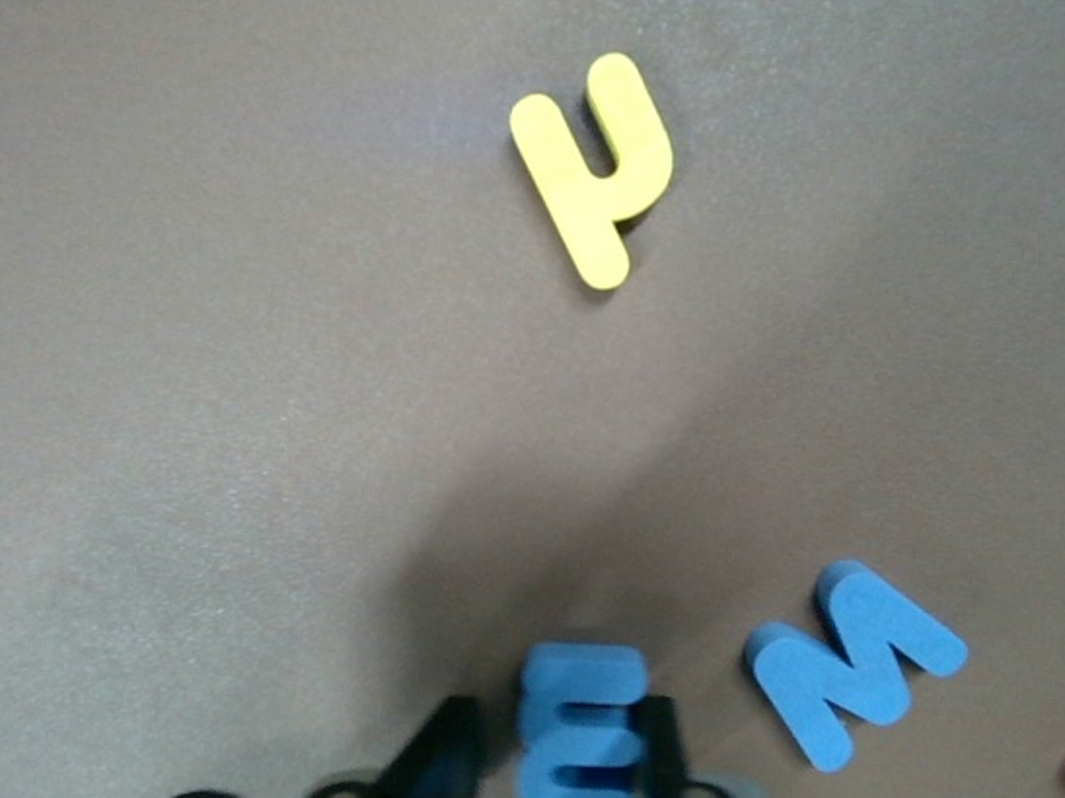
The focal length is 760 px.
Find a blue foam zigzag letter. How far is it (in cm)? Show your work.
Position in the image: (873, 617)
Edge pixels: (780, 713), (912, 601)
Size in pixels = sqrt((912 - 780)^2 + (713 - 601)^2) = 173 px
Real size ≈ 3.3 cm
Distance from the camera = focal length * real size / size in pixels = 760 * 3.3 / 173 = 14.5 cm
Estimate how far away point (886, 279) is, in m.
0.137
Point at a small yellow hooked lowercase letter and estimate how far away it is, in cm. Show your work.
Position in the image: (587, 203)
Edge pixels: (545, 203), (668, 141)
Size in pixels = sqrt((668 - 545)^2 + (203 - 141)^2) = 138 px
Real size ≈ 2.3 cm
Distance from the camera = focal length * real size / size in pixels = 760 * 2.3 / 138 = 12.7 cm
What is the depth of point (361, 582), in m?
0.145
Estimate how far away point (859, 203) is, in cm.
13.4
